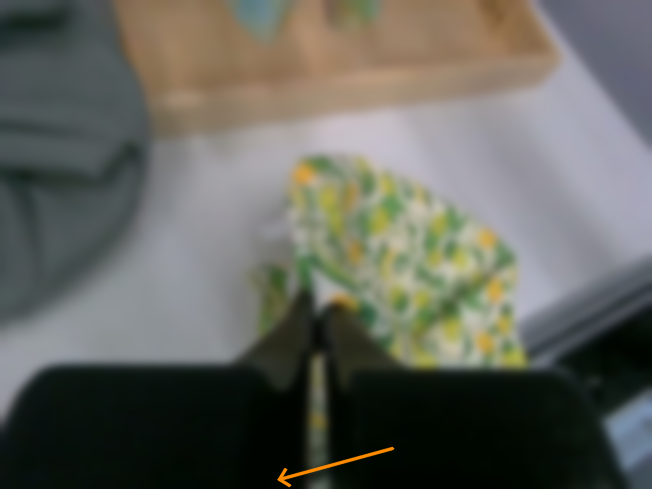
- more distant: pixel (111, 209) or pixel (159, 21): Pixel (159, 21)
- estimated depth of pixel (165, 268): 15.1 in
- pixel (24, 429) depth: 1.2 in
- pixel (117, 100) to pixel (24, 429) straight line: 13.4 in
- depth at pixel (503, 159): 20.3 in
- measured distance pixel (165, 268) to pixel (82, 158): 5.4 in
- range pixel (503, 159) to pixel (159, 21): 18.5 in
